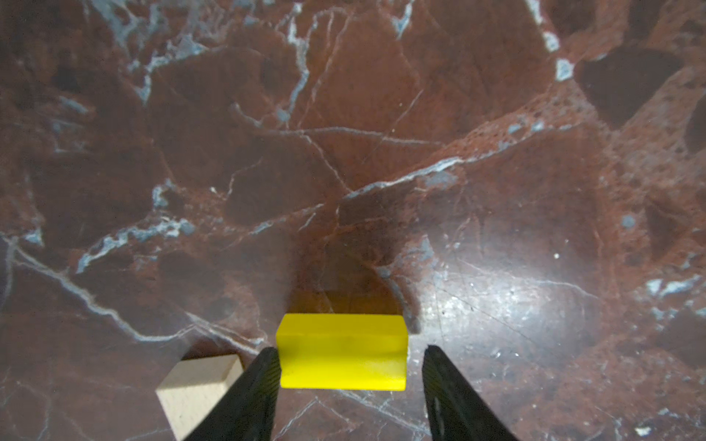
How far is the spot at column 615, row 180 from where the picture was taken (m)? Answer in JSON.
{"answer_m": 0.089}
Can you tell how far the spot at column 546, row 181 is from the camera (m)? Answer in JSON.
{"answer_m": 0.090}
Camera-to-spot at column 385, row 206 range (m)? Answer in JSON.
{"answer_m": 0.093}
